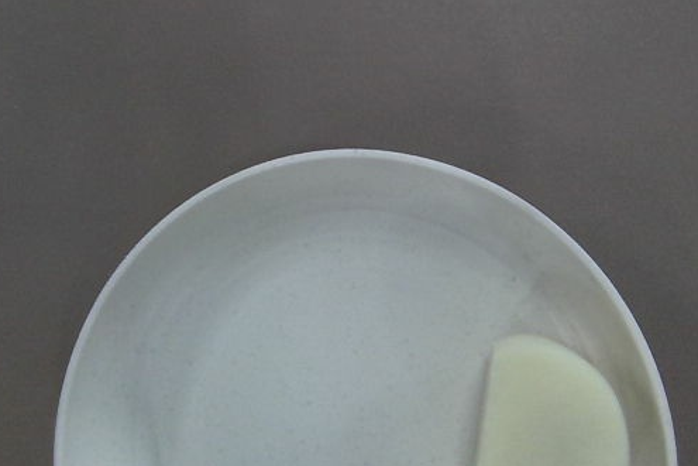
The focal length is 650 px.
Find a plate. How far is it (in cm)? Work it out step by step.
Location: (172, 245)
Endpoints: (75, 344), (646, 344)
Apparent size = 646 − 75 = 571 px
True size ≈ 19.1 cm
Depth = focal length × true size / apparent size = 650 × 19.1 / 571 = 21.7 cm
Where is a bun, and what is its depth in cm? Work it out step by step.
Location: (554, 455)
Endpoints: (479, 433), (629, 450)
Apparent size = √((629 − 479)² + (450 − 433)²) = 151 px
True size ≈ 4.8 cm
Depth = focal length × true size / apparent size = 650 × 4.8 / 151 = 20.7 cm
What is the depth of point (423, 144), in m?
0.246
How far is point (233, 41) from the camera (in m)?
0.263
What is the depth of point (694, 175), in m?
0.231
